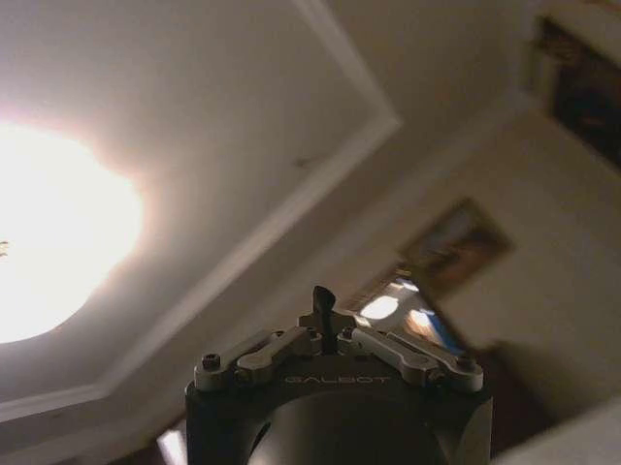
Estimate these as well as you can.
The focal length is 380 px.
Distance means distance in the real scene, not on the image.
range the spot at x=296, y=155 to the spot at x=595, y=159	236.2 centimeters.
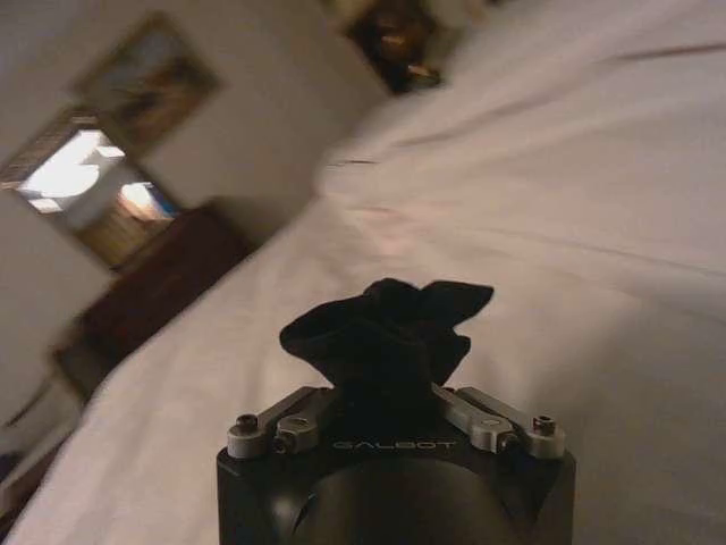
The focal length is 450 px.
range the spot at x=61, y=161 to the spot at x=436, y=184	320.0 centimeters.
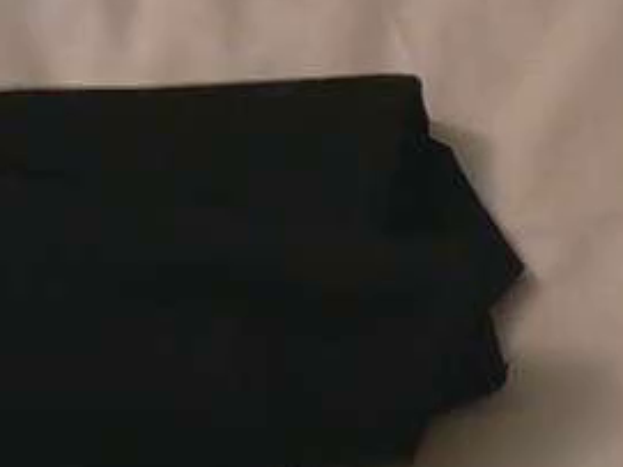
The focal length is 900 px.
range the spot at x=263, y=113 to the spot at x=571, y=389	13.6 centimeters.
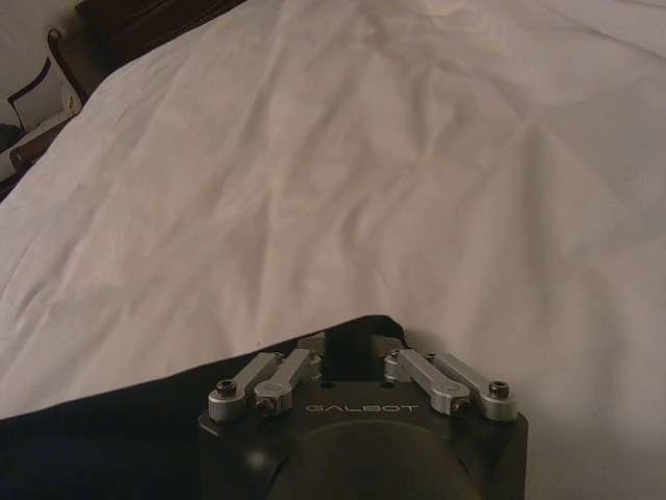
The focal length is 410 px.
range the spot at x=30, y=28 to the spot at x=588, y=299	389.4 centimeters.
